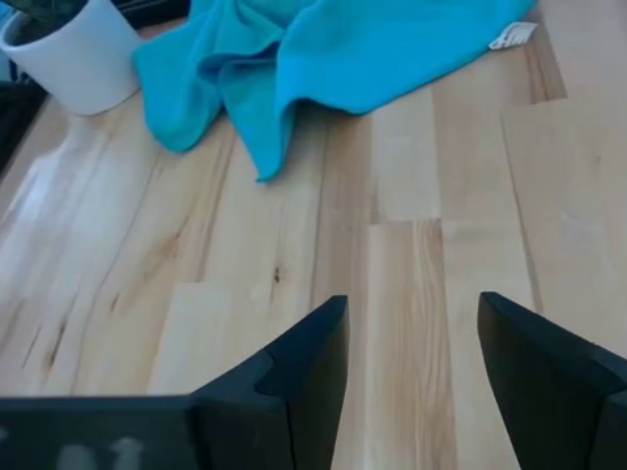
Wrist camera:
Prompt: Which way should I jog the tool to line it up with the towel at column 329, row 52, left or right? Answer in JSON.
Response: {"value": "left"}

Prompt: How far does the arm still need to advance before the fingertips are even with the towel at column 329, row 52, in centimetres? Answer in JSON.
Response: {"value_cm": 27.2}

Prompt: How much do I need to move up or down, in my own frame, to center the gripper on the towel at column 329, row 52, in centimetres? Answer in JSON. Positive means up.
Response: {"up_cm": 8.1}

